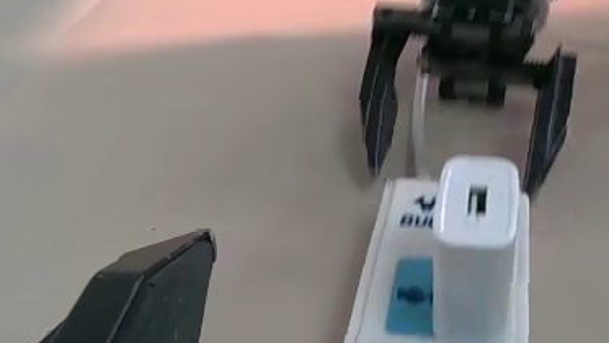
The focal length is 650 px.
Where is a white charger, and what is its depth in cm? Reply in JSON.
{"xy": [479, 196], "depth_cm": 18.7}
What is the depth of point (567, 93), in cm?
28.5
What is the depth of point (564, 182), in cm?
29.4
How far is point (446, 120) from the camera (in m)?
0.34
